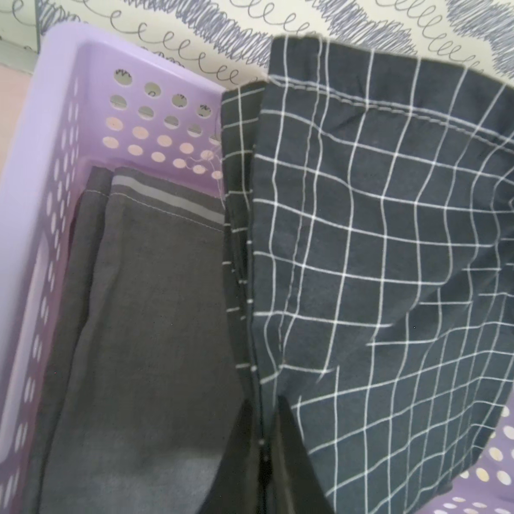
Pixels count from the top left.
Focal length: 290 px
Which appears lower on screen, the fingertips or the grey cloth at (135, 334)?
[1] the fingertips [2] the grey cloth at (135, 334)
1

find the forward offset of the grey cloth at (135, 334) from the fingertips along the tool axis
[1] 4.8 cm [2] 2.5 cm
1

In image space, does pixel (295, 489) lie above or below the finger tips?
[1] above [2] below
2

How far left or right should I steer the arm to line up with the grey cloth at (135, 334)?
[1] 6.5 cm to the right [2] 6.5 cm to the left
2

